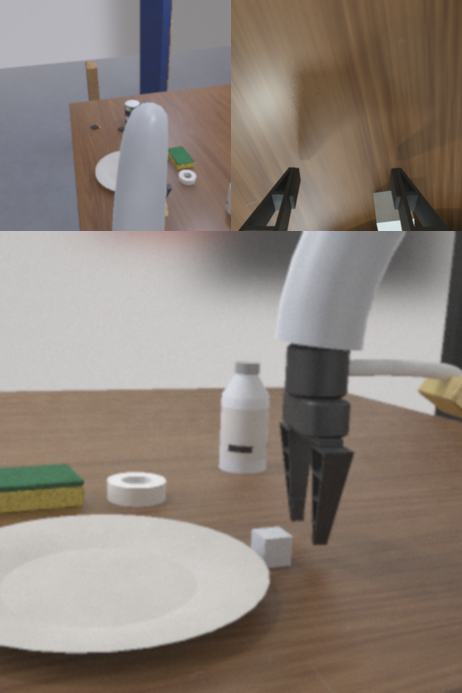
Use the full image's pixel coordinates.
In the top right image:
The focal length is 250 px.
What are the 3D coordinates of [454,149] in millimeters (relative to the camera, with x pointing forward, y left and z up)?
(157, -68, -22)

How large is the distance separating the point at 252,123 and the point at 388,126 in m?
0.080

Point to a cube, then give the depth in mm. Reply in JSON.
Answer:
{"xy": [387, 212], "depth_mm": 164}

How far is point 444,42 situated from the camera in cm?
11.9

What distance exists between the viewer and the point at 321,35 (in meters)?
0.117

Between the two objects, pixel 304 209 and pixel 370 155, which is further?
pixel 304 209

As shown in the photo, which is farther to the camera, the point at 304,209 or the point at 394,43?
the point at 304,209

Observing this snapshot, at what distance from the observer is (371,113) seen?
141 millimetres

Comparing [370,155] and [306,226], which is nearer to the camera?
[370,155]

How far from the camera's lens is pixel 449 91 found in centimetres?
13.4

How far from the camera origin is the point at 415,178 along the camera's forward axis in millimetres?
171

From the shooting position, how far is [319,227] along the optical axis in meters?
0.203

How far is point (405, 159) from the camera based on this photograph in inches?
6.34

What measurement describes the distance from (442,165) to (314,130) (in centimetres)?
8.8

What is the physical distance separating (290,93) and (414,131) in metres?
0.076

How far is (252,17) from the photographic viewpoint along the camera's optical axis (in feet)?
0.368

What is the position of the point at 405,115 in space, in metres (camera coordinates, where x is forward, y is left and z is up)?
(0.142, -0.034, 0.000)
